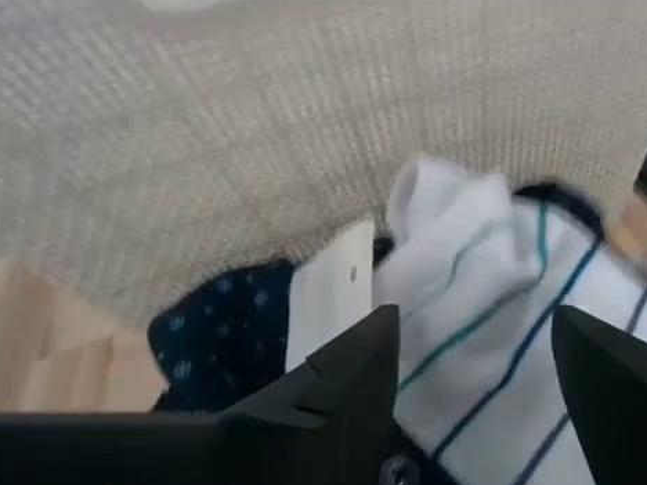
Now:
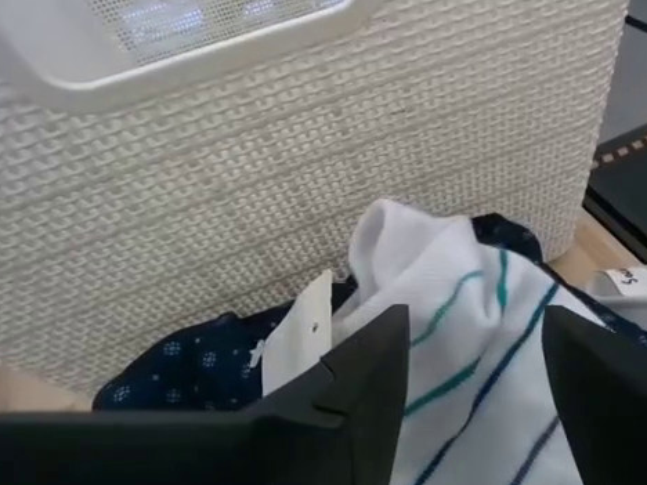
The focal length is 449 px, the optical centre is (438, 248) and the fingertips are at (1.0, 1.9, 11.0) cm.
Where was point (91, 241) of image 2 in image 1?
[155, 167]
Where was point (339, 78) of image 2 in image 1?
[420, 25]
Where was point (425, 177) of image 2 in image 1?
[486, 137]
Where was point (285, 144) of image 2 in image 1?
[355, 86]
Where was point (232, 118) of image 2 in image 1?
[308, 52]
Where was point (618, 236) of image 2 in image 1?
out of view
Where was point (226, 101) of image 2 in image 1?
[304, 33]
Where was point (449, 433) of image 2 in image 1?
[489, 385]
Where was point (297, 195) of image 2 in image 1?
[358, 140]
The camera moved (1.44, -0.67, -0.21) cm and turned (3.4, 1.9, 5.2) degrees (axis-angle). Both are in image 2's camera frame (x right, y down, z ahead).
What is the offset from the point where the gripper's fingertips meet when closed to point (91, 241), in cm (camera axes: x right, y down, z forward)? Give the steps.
Same point in image 1: (155, 167)
Lens distortion: small
With the camera's turn undone = (155, 167) rotated by (-3.4, -1.9, -5.2) degrees = (131, 220)
Parallax in x = 131 - 91 = 40 px
Pixels from centre = 131 - 438 = -307 px
Depth = (focal length * move right - pixels from centre * move ahead) / parallax = (449 * 1.44 - (-307) * (-0.21)) / 40 = (646.56 - 64.47) / 40 = 582.09 / 40 = 14.6 cm
Right of the camera = (x - centre x) * depth / focal length = (91 - 438) * 14.6 / 449 = -11.3 cm
Down from the camera = (y - centre y) * depth / focal length = (241 - 248) * 14.6 / 449 = -0.2 cm
Offset = (right, down, depth) - fingertips = (-11.3, -0.2, 14.6) - (1.0, 1.9, 11.0) = (-12.3, -2.1, 3.6) cm
Between the fingers? no
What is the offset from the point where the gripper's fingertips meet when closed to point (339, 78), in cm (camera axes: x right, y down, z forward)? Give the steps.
Same point in image 1: (420, 25)
Lens distortion: small
With the camera's turn undone = (420, 25) rotated by (-3.4, -1.9, -5.2) degrees = (387, 60)
Parallax in x = 387 - 339 = 48 px
Pixels from centre = 387 - 438 = -51 px
Depth = (focal length * move right - pixels from centre * move ahead) / parallax = (449 * 1.44 - (-51) * (-0.21)) / 48 = (646.56 - 10.71) / 48 = 635.85 / 48 = 13.2 cm
Right of the camera = (x - centre x) * depth / focal length = (339 - 438) * 13.2 / 449 = -2.9 cm
Down from the camera = (y - centre y) * depth / focal length = (78 - 248) * 13.2 / 449 = -5.0 cm
Offset = (right, down, depth) - fingertips = (-2.9, -5.0, 13.2) - (1.0, 1.9, 11.0) = (-3.9, -6.9, 2.2) cm
Between the fingers? no
